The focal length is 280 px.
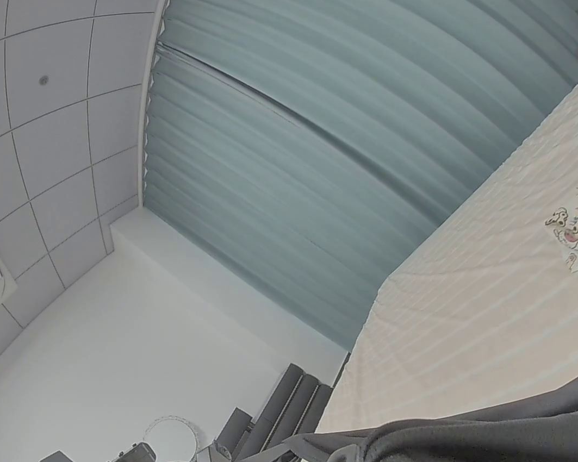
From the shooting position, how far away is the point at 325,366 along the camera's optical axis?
2549mm

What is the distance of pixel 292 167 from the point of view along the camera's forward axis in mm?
2054

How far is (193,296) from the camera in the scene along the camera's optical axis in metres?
2.763

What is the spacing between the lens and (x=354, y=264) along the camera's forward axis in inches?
84.98

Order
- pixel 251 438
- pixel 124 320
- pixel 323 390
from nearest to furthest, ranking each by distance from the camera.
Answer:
pixel 251 438, pixel 323 390, pixel 124 320

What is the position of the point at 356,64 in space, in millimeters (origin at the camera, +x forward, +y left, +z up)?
(1517, -334, 960)

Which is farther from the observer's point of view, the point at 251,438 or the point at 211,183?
the point at 211,183

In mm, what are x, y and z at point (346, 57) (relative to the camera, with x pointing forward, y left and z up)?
(1534, -274, 1004)

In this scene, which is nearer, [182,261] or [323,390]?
[323,390]

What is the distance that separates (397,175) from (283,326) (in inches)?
71.69

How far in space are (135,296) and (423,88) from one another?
3.104 metres

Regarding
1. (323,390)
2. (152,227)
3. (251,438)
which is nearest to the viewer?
(251,438)

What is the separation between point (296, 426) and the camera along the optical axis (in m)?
2.084

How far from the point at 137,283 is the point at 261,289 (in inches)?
54.43

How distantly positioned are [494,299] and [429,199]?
1253 mm

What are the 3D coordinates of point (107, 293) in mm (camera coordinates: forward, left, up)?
(2810, 1961, -557)

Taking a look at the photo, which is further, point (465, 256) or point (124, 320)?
point (124, 320)

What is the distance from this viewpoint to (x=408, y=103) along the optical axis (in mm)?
1461

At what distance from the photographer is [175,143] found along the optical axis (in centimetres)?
254.1

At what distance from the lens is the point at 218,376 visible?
8.233ft

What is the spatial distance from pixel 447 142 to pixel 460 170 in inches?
7.10

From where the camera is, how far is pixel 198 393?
7.735ft

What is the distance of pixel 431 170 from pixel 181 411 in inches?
109.01
